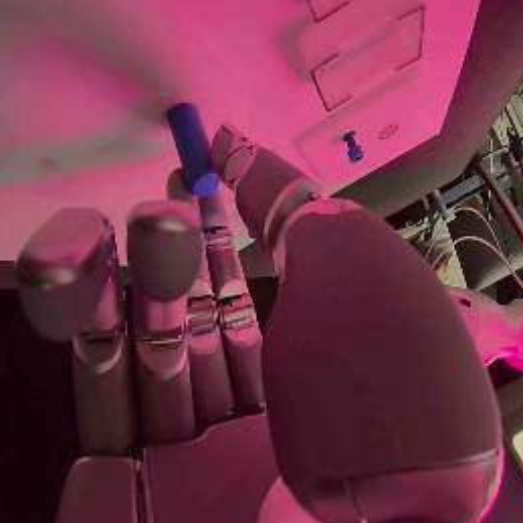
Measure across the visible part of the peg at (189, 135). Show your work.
Real span ≈ 4.7 cm
Edge pixels: (179, 103), (207, 194)
Apparent span = √((207 − 179)² + (194 − 103)²) = 95 px
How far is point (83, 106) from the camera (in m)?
0.10
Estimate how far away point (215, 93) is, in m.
0.14
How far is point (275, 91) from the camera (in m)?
0.16
